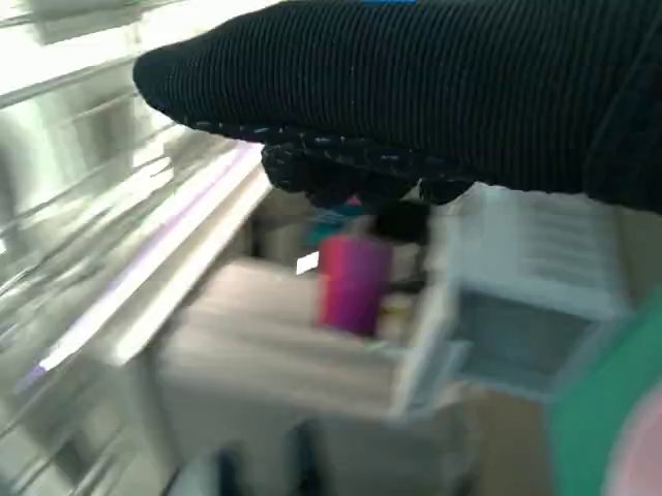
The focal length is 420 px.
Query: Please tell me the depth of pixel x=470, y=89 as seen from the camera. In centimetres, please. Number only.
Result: 5.7
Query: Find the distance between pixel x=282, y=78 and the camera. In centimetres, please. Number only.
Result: 6.5
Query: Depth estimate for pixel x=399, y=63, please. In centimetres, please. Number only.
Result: 5.9
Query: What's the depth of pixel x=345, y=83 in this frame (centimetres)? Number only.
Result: 6.2
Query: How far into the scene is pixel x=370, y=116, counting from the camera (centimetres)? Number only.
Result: 6.3
